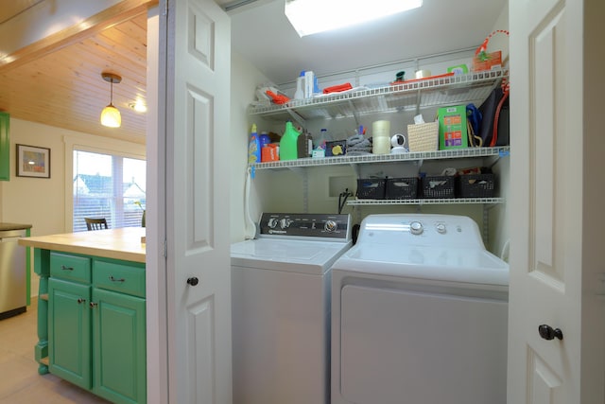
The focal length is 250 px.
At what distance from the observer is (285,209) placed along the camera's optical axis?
2361 mm

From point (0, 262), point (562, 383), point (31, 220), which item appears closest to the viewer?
point (562, 383)

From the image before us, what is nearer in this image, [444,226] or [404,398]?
[404,398]

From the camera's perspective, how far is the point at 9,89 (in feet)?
7.43

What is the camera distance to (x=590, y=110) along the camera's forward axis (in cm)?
51

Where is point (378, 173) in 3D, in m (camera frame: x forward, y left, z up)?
(2.07, -0.63, 0.24)

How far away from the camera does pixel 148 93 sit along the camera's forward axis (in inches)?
38.8

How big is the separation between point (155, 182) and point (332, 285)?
880 millimetres

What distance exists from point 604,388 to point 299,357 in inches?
41.2

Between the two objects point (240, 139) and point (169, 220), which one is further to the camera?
point (240, 139)

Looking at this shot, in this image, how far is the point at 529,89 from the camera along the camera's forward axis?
28.1 inches

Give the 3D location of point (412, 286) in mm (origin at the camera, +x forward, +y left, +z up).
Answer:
(1097, -484, -370)

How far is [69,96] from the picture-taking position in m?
2.45

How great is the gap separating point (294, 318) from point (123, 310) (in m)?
0.90

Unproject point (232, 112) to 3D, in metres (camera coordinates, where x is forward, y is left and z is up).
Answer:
(1.77, 0.50, 0.64)

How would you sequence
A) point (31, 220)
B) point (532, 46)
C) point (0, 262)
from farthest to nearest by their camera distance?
point (31, 220), point (0, 262), point (532, 46)

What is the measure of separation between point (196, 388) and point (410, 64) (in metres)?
2.45

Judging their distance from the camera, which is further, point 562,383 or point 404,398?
point 404,398

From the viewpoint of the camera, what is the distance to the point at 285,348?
127 cm

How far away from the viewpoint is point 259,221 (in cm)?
207

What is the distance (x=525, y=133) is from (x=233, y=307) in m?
1.47

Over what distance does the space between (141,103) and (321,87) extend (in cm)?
194

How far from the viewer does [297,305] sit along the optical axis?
4.08 feet
